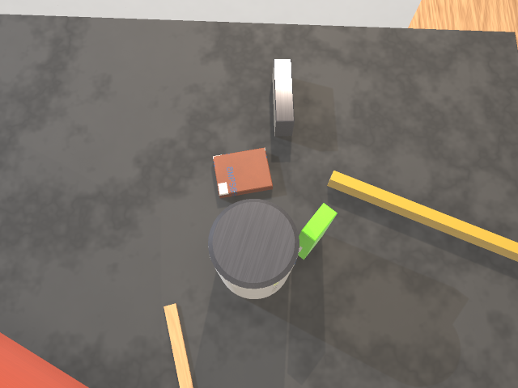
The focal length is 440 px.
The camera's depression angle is 72°.
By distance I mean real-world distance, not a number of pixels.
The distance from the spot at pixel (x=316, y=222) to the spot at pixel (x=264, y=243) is 52 mm.
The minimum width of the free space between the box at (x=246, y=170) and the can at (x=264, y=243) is 38 mm.
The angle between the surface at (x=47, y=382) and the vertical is 0°.
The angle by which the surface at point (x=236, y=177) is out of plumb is 90°.
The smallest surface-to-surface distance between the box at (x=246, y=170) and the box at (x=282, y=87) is 22 mm.
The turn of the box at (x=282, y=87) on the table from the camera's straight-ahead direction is 2°.
